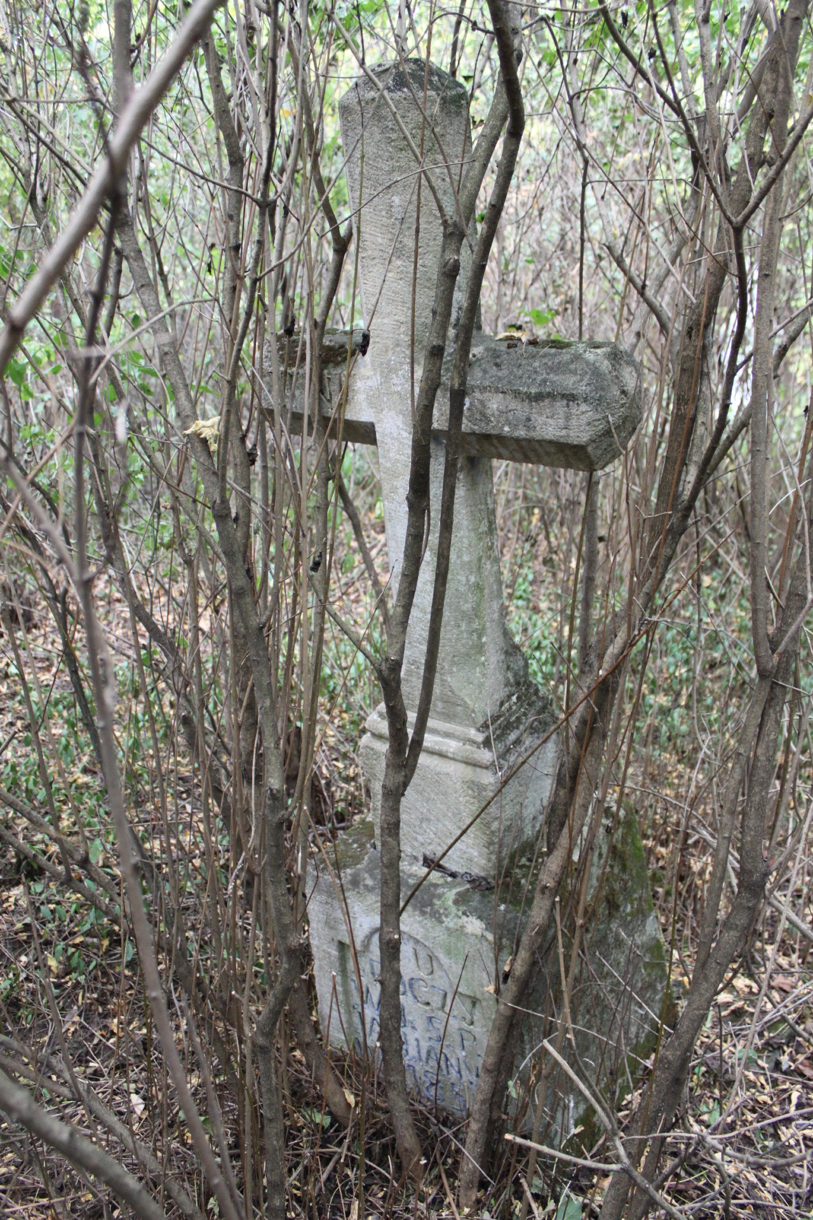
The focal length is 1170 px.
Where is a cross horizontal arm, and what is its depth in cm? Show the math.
Location: (512, 400)
Endpoints: (290, 366), (639, 408)
Apparent size = sqrt((639 - 290)**2 + (408 - 366)**2) = 352 px
Actual size ~ 46.3 cm
Depth = focal length * actual size / apparent size = 1170 * 46.3 / 352 = 153.9 cm
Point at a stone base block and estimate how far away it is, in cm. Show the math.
Location: (474, 975)
Endpoints: (314, 948), (662, 999)
Apparent size = sqrt((662 - 314)**2 + (999 - 948)**2) = 352 px
Actual size ~ 56.2 cm
Depth = focal length * actual size / apparent size = 1170 * 56.2 / 352 = 186.8 cm
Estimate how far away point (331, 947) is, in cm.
194.1
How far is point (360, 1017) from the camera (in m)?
1.885
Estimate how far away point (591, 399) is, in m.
1.489
